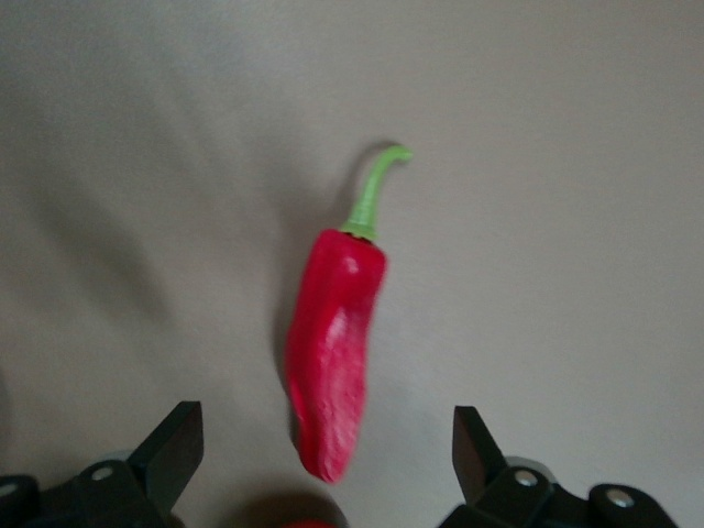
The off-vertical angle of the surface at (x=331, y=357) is 87°.
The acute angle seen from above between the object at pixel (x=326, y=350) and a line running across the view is 76°.
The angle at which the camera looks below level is 72°.
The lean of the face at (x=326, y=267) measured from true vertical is 34°.
